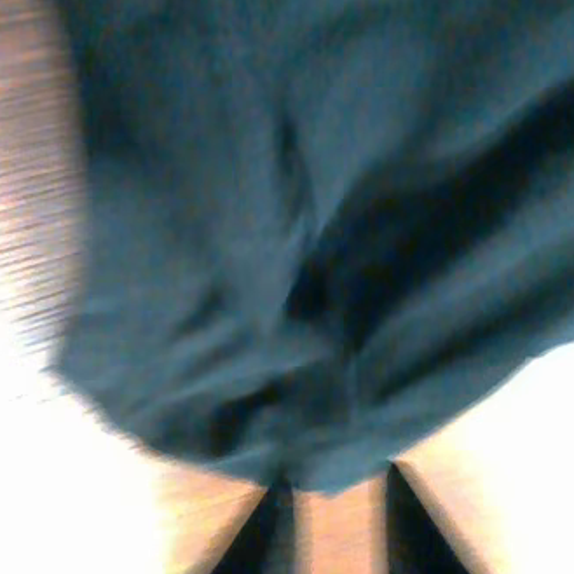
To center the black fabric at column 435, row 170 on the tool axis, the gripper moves 2.4 centimetres right and 3.6 centimetres up.
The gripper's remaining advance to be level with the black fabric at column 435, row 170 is 7.5 centimetres.
